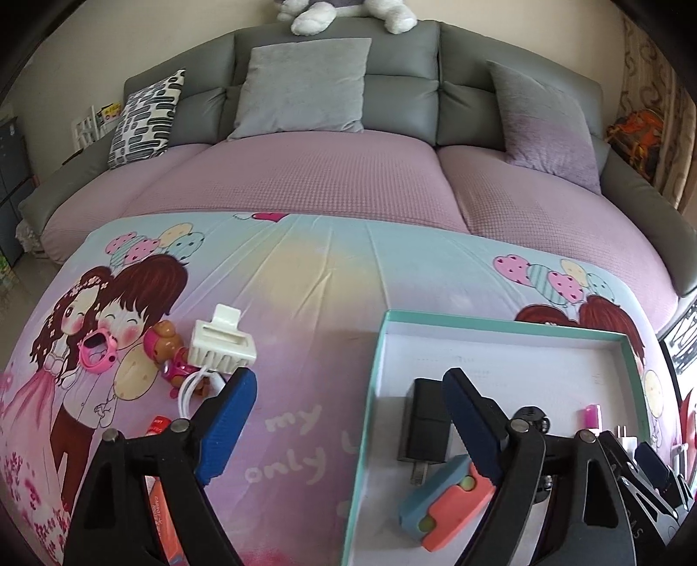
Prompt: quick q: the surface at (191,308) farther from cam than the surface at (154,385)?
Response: Yes.

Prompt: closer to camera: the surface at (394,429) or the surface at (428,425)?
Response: surface at (428,425)

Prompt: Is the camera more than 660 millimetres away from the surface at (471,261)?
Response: No.

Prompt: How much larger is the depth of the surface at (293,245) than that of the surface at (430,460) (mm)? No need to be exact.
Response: 177

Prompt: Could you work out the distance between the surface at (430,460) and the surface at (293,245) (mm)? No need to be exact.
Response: 259

